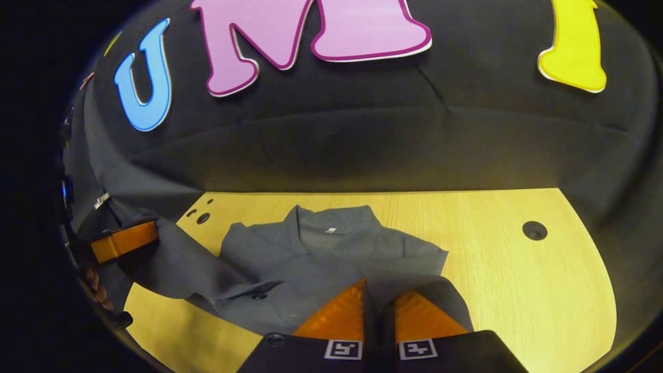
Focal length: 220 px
Seen from the camera, which is farther off, the garment at x=317, y=257 or the point at x=528, y=109?
the garment at x=317, y=257
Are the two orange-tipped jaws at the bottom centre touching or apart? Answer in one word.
Apart
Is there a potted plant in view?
No, there isn't.
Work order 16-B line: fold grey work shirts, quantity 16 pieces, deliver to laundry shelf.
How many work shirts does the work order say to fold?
16 pieces
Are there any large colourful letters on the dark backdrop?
Yes, several colourful letters are on the dark backdrop.
What's the camera depth reading for the point at x=490, y=326?
171 mm
